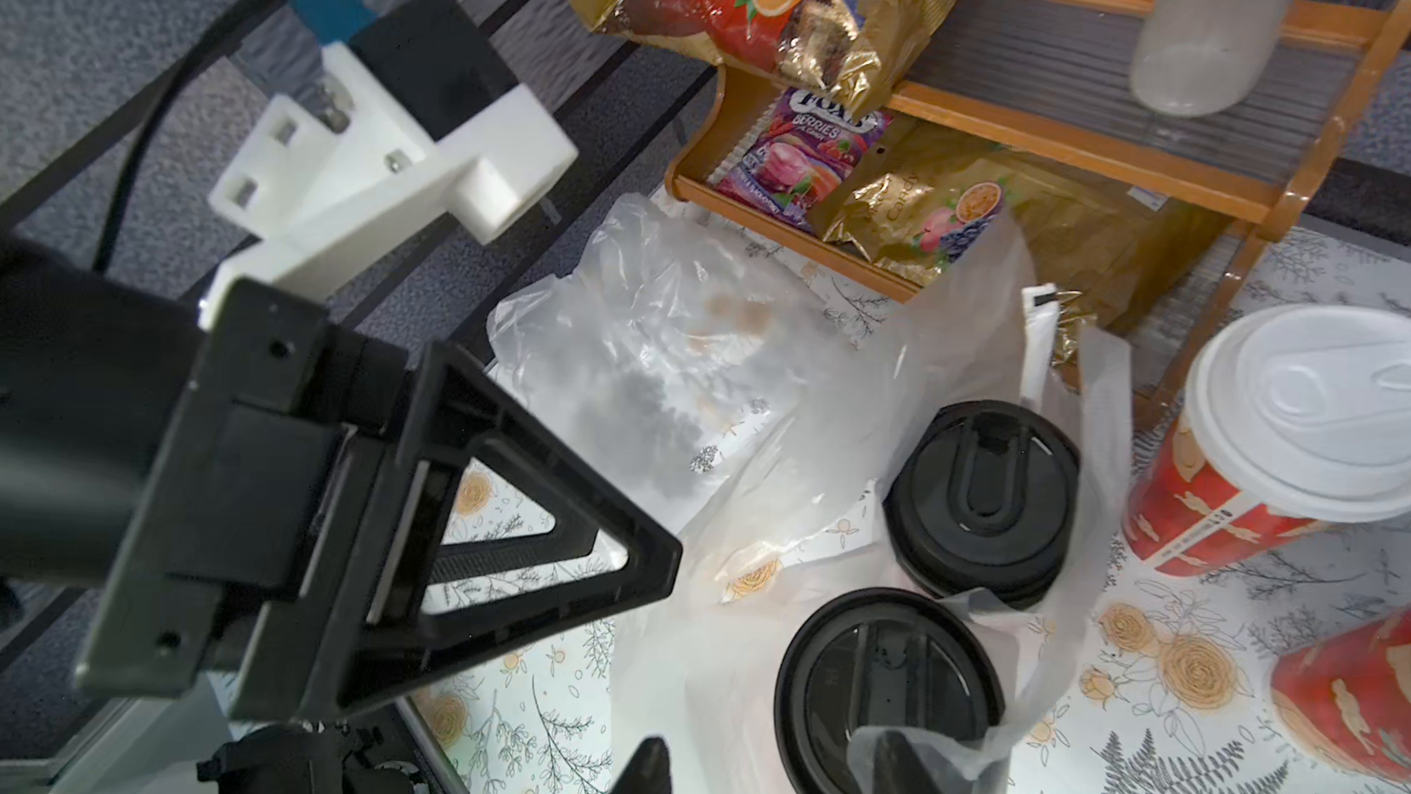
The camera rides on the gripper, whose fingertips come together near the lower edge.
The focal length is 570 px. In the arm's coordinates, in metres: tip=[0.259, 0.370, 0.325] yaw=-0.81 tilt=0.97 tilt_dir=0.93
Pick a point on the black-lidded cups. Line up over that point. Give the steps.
Black-lidded cups: at (890, 705)
Going straight down, the gripper lands at: (882, 767)
Gap right in the image ~ 0.016 m
Gap up in the image ~ 0.019 m
Image right, in the arm's axes = (cos(yaw), sin(yaw)) = (cos(-0.81), sin(-0.81)) = (0.689, -0.724)
Image up, in the arm's axes = (-sin(yaw), cos(yaw)) = (0.724, 0.689)
Move = gap right * image right + gap up * image up = 0.016 * (0.689, -0.724) + 0.019 * (0.724, 0.689) = (0.025, 0.002) m
Target = tip + move = (0.259, 0.370) + (0.025, 0.002) = (0.284, 0.372) m
Distance to move = sqrt(0.025**2 + 0.002**2) = 0.025 m
Lined up already (within 0.02 m)? 0.025 >= 0.02, so no
